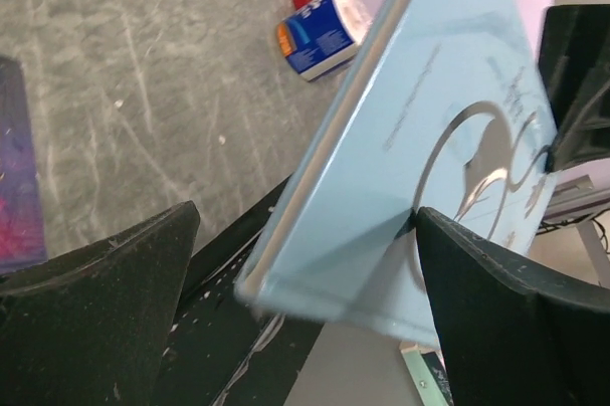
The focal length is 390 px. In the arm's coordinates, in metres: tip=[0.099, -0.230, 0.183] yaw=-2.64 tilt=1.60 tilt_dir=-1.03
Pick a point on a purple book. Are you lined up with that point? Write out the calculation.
Purple book: at (23, 249)
Where the gripper would land if lowered vertically: (304, 214)
Error right in the image ~ -0.042 m
Error up in the image ~ 0.015 m (as if seen from straight overhead; perspective puts the point's pixel below the landing spot)
Image right, in the arm's axes = (cos(yaw), sin(yaw)) = (cos(-2.64), sin(-2.64)) = (-0.877, -0.481)
Image up, in the arm's axes = (-sin(yaw), cos(yaw)) = (0.481, -0.877)
Move = error right * image right + error up * image up = -0.042 * (-0.877, -0.481) + 0.015 * (0.481, -0.877) = (0.044, 0.007) m
Goal = tip + move = (0.099, -0.230) + (0.044, 0.007) = (0.143, -0.223) m
Distance to move = sqrt(0.044**2 + 0.007**2) = 0.045 m
Lined up (within 0.02 m)? 0.045 >= 0.02, so no
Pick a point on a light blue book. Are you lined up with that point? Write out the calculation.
Light blue book: at (438, 122)
Where the gripper would land if lowered vertically: (304, 214)
Error right in the image ~ 0.008 m
Error up in the image ~ 0.023 m
Image right, in the arm's axes = (cos(yaw), sin(yaw)) = (cos(-2.64), sin(-2.64)) = (-0.877, -0.481)
Image up, in the arm's axes = (-sin(yaw), cos(yaw)) = (0.481, -0.877)
Move = error right * image right + error up * image up = 0.008 * (-0.877, -0.481) + 0.023 * (0.481, -0.877) = (0.004, -0.024) m
Goal = tip + move = (0.099, -0.230) + (0.004, -0.024) = (0.103, -0.254) m
Distance to move = sqrt(0.004**2 + (-0.024)**2) = 0.024 m
Lined up (within 0.02 m)? 0.024 >= 0.02, so no
